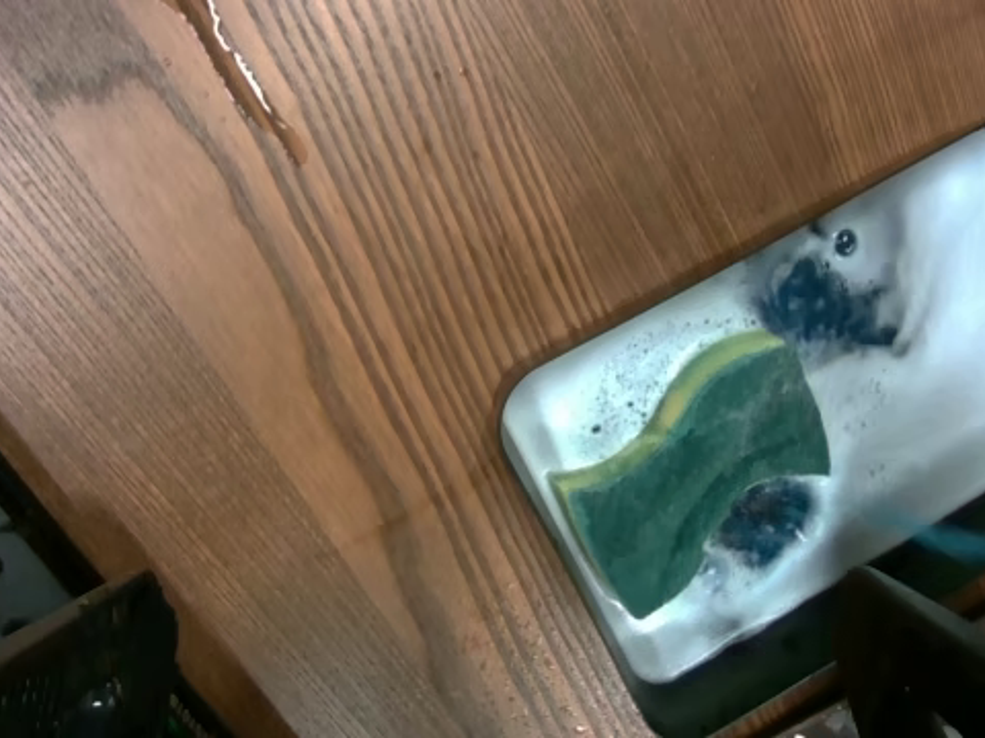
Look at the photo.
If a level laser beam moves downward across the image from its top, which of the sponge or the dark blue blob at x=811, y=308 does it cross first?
the dark blue blob
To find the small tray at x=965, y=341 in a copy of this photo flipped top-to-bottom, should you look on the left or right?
right
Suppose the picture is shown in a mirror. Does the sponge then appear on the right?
no
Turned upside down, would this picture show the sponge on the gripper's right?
no
